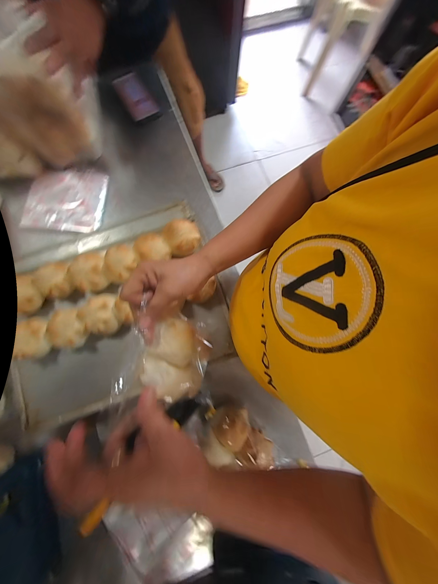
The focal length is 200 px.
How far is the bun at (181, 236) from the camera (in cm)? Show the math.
Edge pixels: (174, 219), (191, 254)
Physical size ≈ 8.5 cm
Size in the image = √((191 − 174)² + (254 − 219)²) = 39 px
Distance from the camera = focal length × physical size ÷ size in the image = 200 × 8.5 ÷ 39 = 43.6 cm
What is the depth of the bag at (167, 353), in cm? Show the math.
Edge pixels: (114, 381), (202, 380)
Physical size ≈ 12.8 cm
Size in the image = √((202 − 114)² + (381 − 380)²) = 88 px
Distance from the camera = focal length × physical size ÷ size in the image = 200 × 12.8 ÷ 88 = 29.1 cm
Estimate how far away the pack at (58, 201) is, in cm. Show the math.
Edge pixels: (25, 201), (105, 201)
Physical size ≈ 20.0 cm
Size in the image = 105 − 25 = 80 px
Distance from the camera = focal length × physical size ÷ size in the image = 200 × 20.0 ÷ 80 = 50.0 cm
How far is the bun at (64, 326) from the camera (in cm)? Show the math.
Edge pixels: (46, 333), (88, 333)
Physical size ≈ 8.4 cm
Size in the image = 88 − 46 = 42 px
Distance from the camera = focal length × physical size ÷ size in the image = 200 × 8.4 ÷ 42 = 40.0 cm
